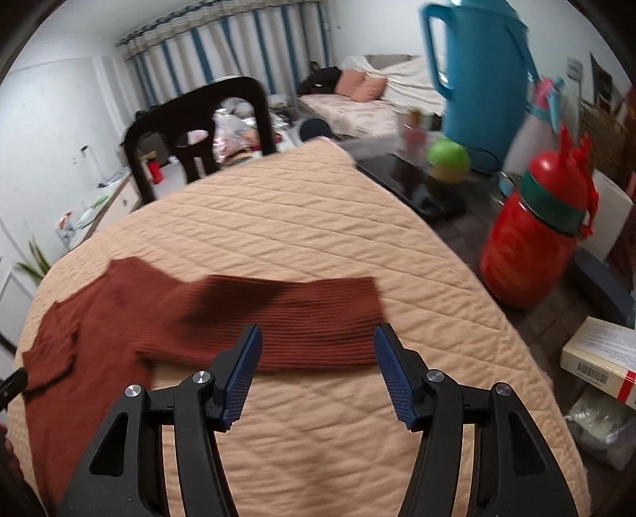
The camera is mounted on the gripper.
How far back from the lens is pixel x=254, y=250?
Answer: Roughly 24.5 centimetres.
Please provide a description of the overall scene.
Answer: A reddish-brown garment lies on a quilted, peach-coloured surface in front of a two-fingered black gripper. Various household items, including bottles and a small box, are gathered on the right. In the background are a dark chair, striped curtains and a seating area with pink cushions.
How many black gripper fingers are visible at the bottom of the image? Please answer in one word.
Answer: Two
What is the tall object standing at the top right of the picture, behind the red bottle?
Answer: It is a blue pitcher with a large handle.
